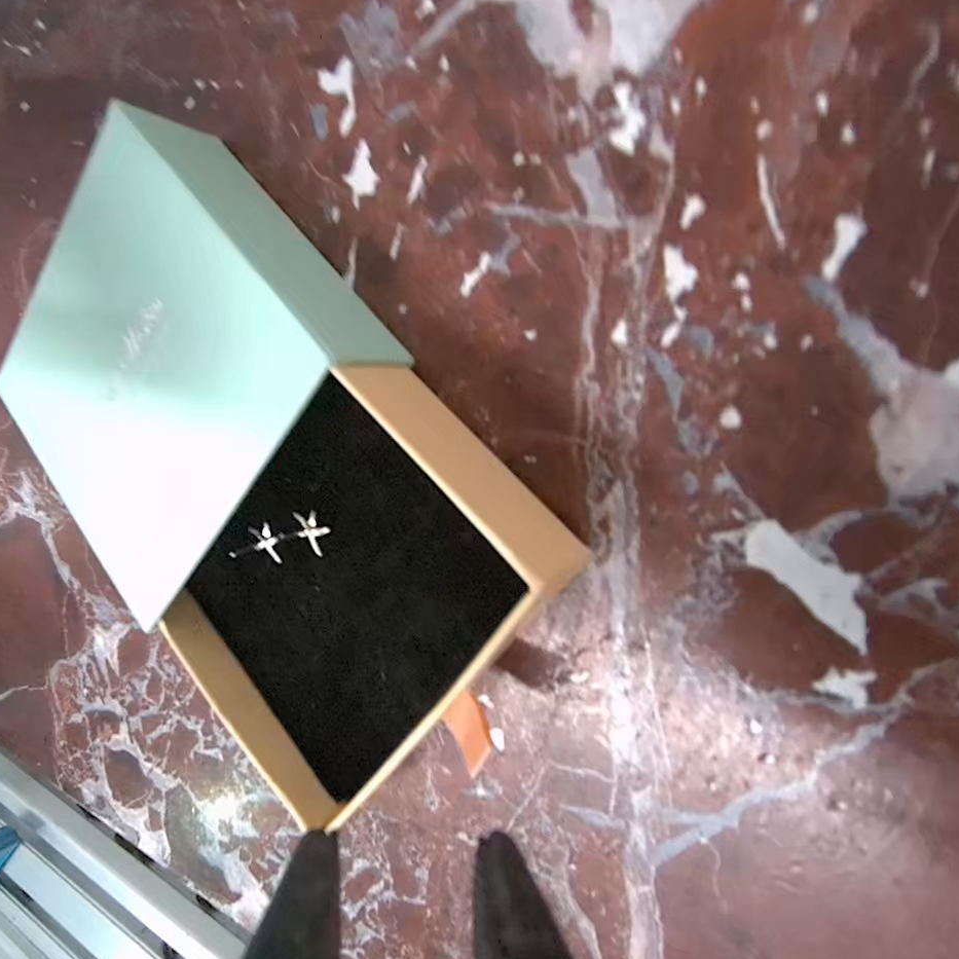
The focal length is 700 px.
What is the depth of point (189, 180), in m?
0.16
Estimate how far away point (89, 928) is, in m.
0.27
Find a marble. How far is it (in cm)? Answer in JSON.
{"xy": [870, 218], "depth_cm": 12.5}
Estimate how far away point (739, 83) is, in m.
0.13
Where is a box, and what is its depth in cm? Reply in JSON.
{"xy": [294, 509], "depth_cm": 17.3}
